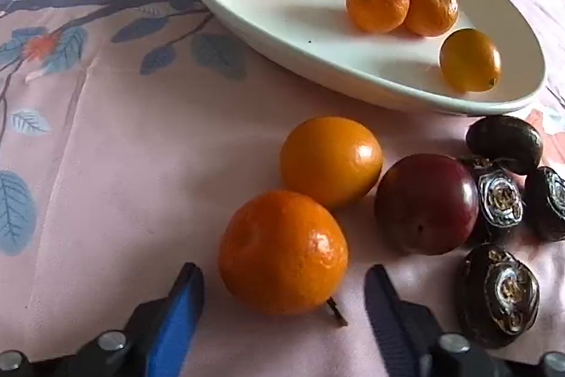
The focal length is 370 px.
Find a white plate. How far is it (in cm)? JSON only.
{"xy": [298, 21], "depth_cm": 20.4}
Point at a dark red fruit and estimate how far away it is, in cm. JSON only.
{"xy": [427, 203], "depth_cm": 12.2}
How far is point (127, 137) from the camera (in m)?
0.150
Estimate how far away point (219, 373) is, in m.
0.107
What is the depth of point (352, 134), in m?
0.133
